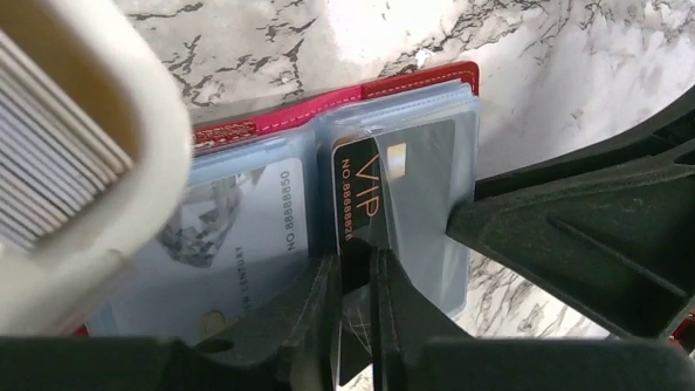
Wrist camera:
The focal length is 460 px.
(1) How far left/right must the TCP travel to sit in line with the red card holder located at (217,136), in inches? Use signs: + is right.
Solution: -1.4
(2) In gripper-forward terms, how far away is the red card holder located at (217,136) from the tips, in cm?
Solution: 0.7
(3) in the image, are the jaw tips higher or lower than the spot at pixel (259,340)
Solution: higher
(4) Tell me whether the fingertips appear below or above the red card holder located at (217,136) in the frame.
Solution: below
